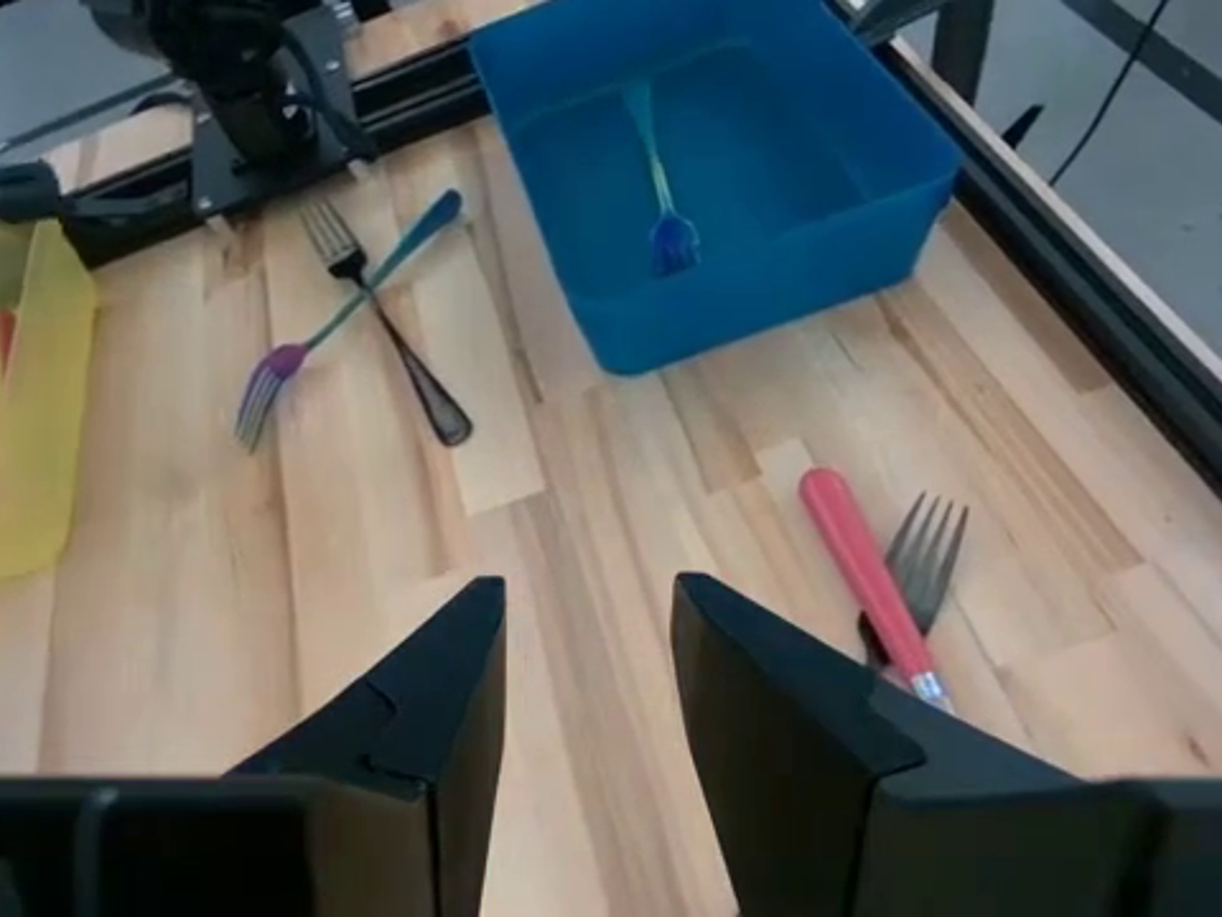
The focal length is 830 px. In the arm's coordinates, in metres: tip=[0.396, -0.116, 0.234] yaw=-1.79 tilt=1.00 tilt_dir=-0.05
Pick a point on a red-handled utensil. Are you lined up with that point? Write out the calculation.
Red-handled utensil: at (823, 487)
Spot straight below the gripper: (718, 887)
Error right in the image: about 0.065 m
Error up in the image: about 0.150 m
Image right, in the arm's axes = (cos(yaw), sin(yaw)) = (cos(-1.79), sin(-1.79)) = (-0.217, -0.976)
Image up, in the arm's axes = (-sin(yaw), cos(yaw)) = (0.976, -0.217)
Move = error right * image right + error up * image up = 0.065 * (-0.217, -0.976) + 0.150 * (0.976, -0.217) = (0.132, -0.096) m
New position = tip + move = (0.396, -0.116) + (0.132, -0.096) = (0.528, -0.212) m
Distance to move = sqrt(0.132^2 + (-0.096)^2) = 0.163 m
Lined up (within 0.02 m)? 0.163 >= 0.02, so no
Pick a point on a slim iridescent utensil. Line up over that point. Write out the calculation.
Slim iridescent utensil: at (281, 365)
Spot straight below the gripper: (718, 887)
Error right in the image: about -0.208 m
Error up in the image: about 0.272 m
Image right, in the arm's axes = (cos(yaw), sin(yaw)) = (cos(-1.79), sin(-1.79)) = (-0.217, -0.976)
Image up, in the arm's axes = (-sin(yaw), cos(yaw)) = (0.976, -0.217)
Move = error right * image right + error up * image up = -0.208 * (-0.217, -0.976) + 0.272 * (0.976, -0.217) = (0.311, 0.144) m
New position = tip + move = (0.396, -0.116) + (0.311, 0.144) = (0.707, 0.028) m
Distance to move = sqrt(0.311^2 + 0.144^2) = 0.343 m
Lined up before moving (within 0.02 m)? 0.343 >= 0.02, so no
